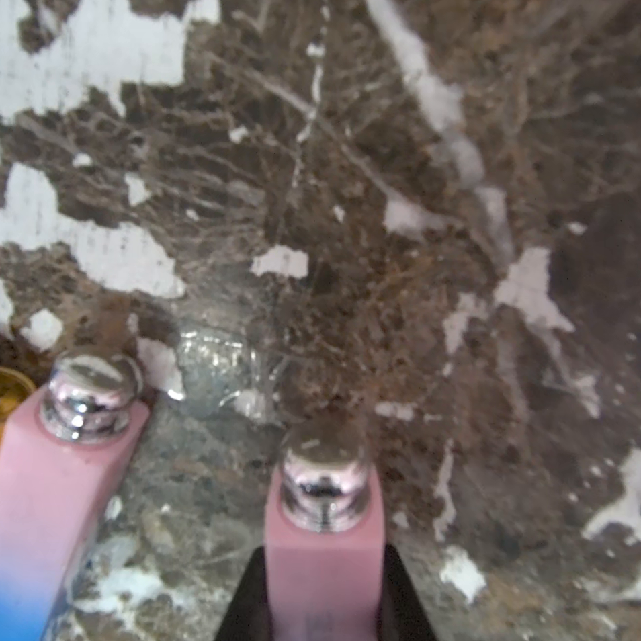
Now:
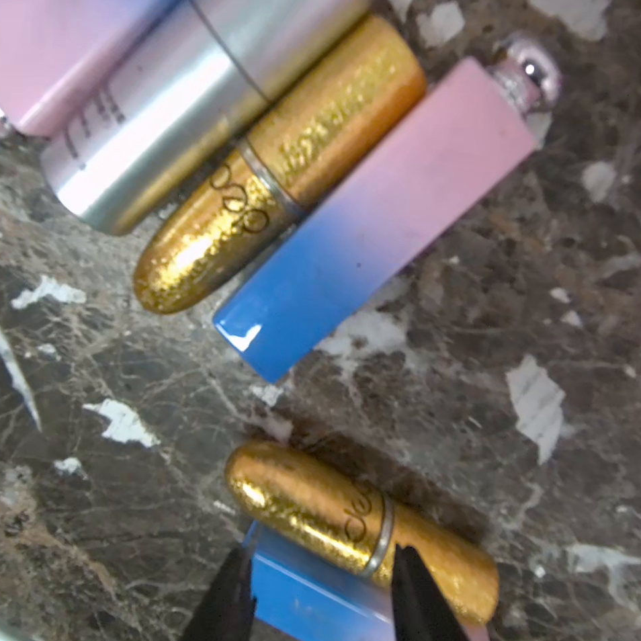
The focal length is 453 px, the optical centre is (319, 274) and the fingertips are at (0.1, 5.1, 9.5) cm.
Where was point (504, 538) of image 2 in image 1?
out of view
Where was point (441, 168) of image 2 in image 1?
[35, 513]
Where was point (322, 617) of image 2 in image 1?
out of view
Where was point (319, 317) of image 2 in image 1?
out of view
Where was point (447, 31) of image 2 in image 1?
[51, 334]
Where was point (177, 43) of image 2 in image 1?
out of view
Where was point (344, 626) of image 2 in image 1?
out of view
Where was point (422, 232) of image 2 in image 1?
[51, 560]
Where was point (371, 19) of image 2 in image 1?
out of view
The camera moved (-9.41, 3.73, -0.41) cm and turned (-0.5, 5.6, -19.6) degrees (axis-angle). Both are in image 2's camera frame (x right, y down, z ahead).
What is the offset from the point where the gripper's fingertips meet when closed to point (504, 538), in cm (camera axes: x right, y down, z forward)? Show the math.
Same point in image 1: out of view, so can't triangulate
Depth ≈ 12.6 cm
Right of the camera ≈ 5.2 cm
Down from the camera ≈ 6.8 cm
From the fingertips = (right, down, depth) − fingertips = (5.2, 6.8, 12.6) − (0.1, 5.1, 9.5) = (5.1, 1.7, 3.1) cm
Between the fingers? no
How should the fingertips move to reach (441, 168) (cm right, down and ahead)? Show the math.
Same point in image 1: (35, 513)
Lens distortion: small
Corrected for the turn = (35, 513) rotated by (0.5, -5.6, 19.6) degrees = (-99, 402)
Parallax in x = -99 − 441 = -540 px
Pixels from centre = -99 − 319 = -418 px
Depth = (focal length × move right − pixels from centre × move ahead) ÷ parallax = (453 × (-9.41) − (-418) × (-0.41)) ÷ (-540) = (-4262.73 − 171.38) ÷ (-540) = -4434.11 ÷ (-540) = 8.2 cm
Right of the camera = (x − centre x) × depth ÷ focal length = (441 − 319) × 8.2 ÷ 453 = 2.2 cm
Down from the camera = (y − centre y) × depth ÷ focal length = (168 − 274) × 8.2 ÷ 453 = -1.9 cm
From the fingertips = (right, down, depth) − fingertips = (2.2, -1.9, 8.2) − (0.1, 5.1, 9.5) = (2.1, -7.0, -1.3) cm
Between the fingers? no
